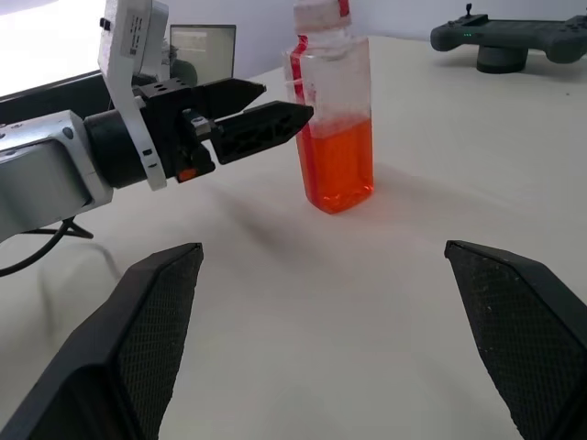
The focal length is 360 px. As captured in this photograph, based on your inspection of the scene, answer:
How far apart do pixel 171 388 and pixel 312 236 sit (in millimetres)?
225

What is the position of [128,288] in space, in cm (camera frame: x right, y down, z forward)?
(-3.2, 1.3, 7.1)

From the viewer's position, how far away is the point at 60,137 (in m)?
0.196

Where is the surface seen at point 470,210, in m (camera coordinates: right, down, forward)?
(0.144, -0.008, 0.286)

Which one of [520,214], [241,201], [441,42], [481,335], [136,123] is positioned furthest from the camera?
[441,42]

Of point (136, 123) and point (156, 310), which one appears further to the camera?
point (136, 123)

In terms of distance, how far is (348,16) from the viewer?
234mm

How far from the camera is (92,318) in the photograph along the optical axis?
64 millimetres

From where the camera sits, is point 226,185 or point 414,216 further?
point 226,185

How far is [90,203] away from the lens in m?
0.222

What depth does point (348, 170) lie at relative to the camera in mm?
294

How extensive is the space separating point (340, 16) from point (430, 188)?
164 mm

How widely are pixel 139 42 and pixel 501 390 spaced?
0.715 ft

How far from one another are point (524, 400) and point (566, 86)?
50.7 centimetres

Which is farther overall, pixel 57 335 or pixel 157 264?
pixel 57 335

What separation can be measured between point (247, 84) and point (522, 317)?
24.8 centimetres

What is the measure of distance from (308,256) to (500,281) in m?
0.202

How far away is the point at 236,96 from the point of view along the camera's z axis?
0.893ft

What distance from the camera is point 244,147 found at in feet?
0.766

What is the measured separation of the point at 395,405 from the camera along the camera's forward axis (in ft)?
0.573

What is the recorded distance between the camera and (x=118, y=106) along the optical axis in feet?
0.665

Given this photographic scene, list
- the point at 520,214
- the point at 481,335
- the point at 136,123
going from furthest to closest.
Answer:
the point at 520,214 → the point at 136,123 → the point at 481,335

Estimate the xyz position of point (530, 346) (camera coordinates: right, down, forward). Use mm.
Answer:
(46, 24, 68)
